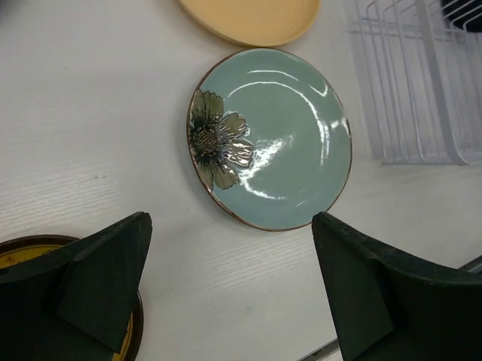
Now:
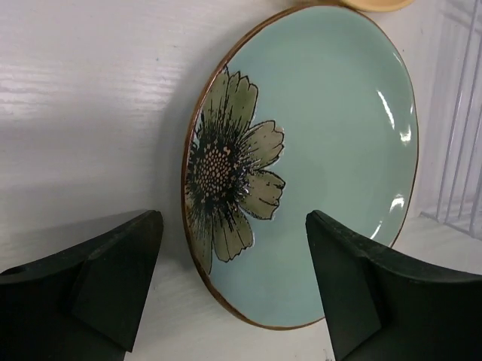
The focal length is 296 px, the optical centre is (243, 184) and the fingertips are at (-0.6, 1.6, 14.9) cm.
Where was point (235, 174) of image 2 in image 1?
[220, 143]
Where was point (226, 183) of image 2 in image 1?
[215, 147]
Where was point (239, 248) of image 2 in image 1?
[230, 183]
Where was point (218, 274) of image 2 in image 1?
[219, 195]
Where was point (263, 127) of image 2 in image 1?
[231, 117]
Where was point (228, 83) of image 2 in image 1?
[203, 96]
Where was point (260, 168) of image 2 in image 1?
[235, 138]
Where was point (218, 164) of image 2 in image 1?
[208, 137]
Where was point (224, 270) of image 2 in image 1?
[223, 193]
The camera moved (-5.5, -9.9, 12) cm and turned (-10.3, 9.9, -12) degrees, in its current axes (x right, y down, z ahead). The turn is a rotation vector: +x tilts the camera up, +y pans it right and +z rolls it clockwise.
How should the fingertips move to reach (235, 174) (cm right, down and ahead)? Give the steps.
Same point in image 1: (220, 143)
Lens distortion: small
With the camera's turn undone = (220, 143) rotated by (10.3, -9.9, 12) degrees = (181, 75)
Shift in y = 75 − 174 = -99 px
Pixels from centre = 75 − 184 = -109 px
Depth = (focal length × move down − pixels from centre × move ahead) ÷ shift = (296 × (-9.9) − (-109) × 12) ÷ (-99) = (-2930.4 − (-1308)) ÷ (-99) = -1622.4 ÷ (-99) = 16.4 cm
Right of the camera = (x − centre x) × depth ÷ focal length = (235 − 243) × 16.4 ÷ 296 = -0.4 cm
Down from the camera = (y − centre y) × depth ÷ focal length = (174 − 184) × 16.4 ÷ 296 = -0.6 cm
From the fingertips = (right, down, depth) − fingertips = (-0.4, -0.6, 16.4) − (-0.6, 1.6, 14.9) = (0.2, -2.2, 1.5) cm
Between the fingers? no
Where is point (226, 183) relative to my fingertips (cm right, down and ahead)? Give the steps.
Same point in image 1: (215, 147)
Lens distortion: small
With the camera's turn undone = (215, 147) rotated by (10.3, -9.9, 12) degrees = (175, 78)
Shift in y = 78 − 183 = -105 px
Pixels from centre = 78 − 184 = -106 px
Depth = (focal length × move down − pixels from centre × move ahead) ÷ shift = (296 × (-9.9) − (-106) × 12) ÷ (-105) = (-2930.4 − (-1272)) ÷ (-105) = -1658.4 ÷ (-105) = 15.8 cm
Right of the camera = (x − centre x) × depth ÷ focal length = (226 − 243) × 15.8 ÷ 296 = -0.9 cm
Down from the camera = (y − centre y) × depth ÷ focal length = (183 − 184) × 15.8 ÷ 296 = -0.1 cm
From the fingertips = (right, down, depth) − fingertips = (-0.9, -0.1, 15.8) − (-0.6, 1.6, 14.9) = (-0.3, -1.7, 0.9) cm
Between the fingers? no
